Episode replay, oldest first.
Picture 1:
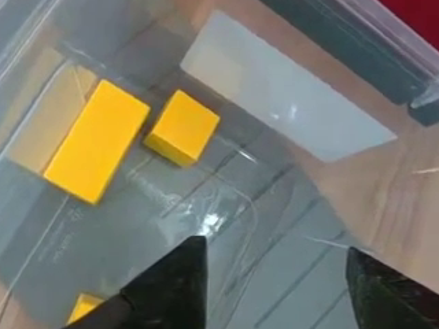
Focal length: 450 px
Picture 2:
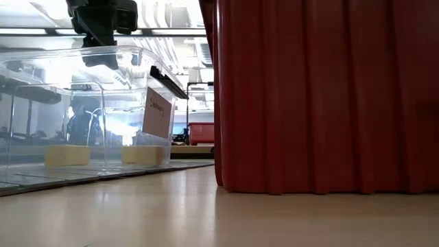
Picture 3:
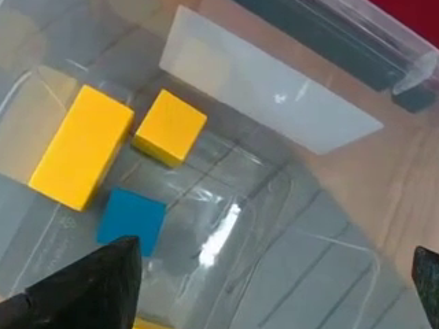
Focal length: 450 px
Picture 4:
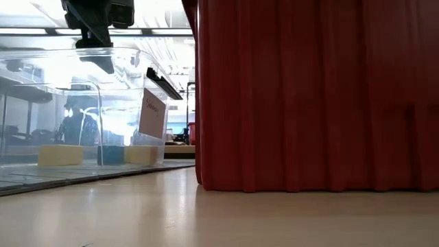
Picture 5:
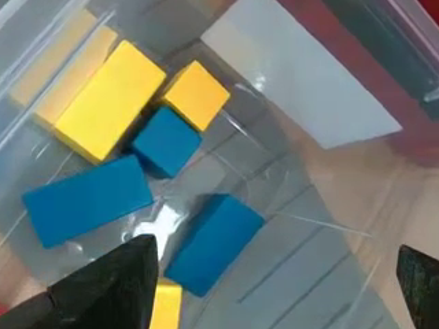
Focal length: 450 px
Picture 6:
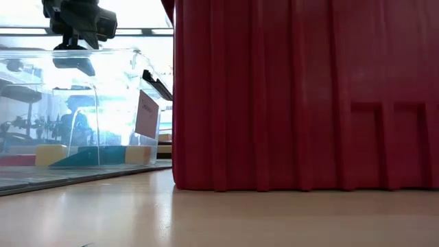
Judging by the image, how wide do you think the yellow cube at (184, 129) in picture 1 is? 3.1 cm.
